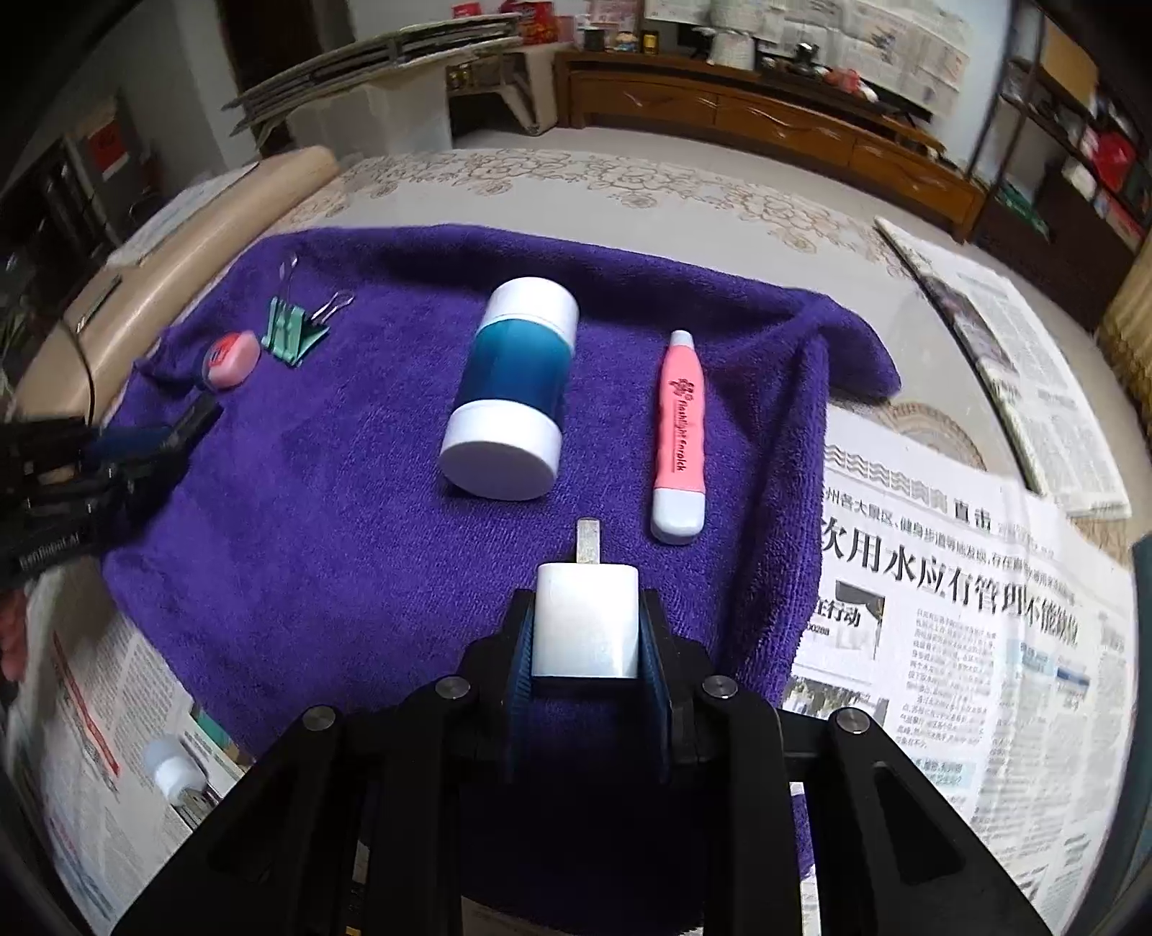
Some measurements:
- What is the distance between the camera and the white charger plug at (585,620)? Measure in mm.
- Around 102 millimetres.
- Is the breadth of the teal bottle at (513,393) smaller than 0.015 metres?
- Nope
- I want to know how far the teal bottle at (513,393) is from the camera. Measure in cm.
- 12.3 centimetres or so.
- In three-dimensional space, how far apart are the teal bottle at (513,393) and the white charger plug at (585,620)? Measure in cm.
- Somewhere around 6.5 centimetres.
